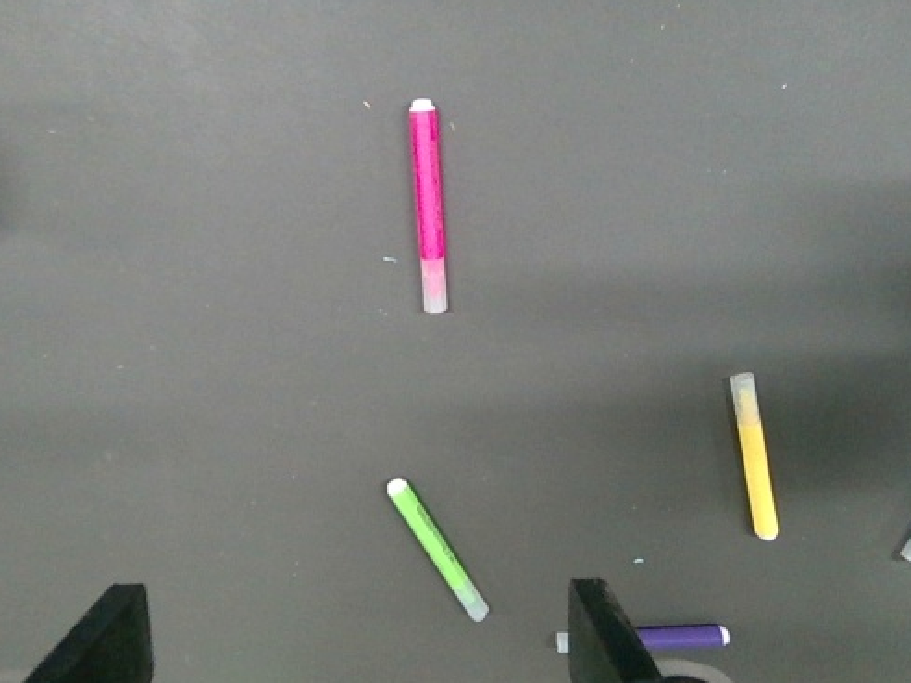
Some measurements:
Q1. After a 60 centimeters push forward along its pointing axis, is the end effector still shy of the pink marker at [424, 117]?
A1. Nope

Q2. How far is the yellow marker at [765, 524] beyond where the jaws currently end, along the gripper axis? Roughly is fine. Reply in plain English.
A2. The forward distance from the fingertips along the approach axis to the yellow marker at [765, 524] is 35 centimeters.

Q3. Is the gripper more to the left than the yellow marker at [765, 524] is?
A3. Yep

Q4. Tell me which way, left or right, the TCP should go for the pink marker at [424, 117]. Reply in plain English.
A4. Relative to the gripper, the pink marker at [424, 117] is on the right.

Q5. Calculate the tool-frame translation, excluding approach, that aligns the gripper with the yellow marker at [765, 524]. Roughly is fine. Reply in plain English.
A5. Aligning the claw with the yellow marker at [765, 524] in the gripper's own frame takes 27 centimeters right and 9 centimeters down.

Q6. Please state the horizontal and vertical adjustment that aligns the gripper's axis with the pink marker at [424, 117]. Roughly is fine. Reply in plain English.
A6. To center the pink marker at [424, 117] on the tool axis, the gripper moves 2 centimeters right and 18 centimeters up.

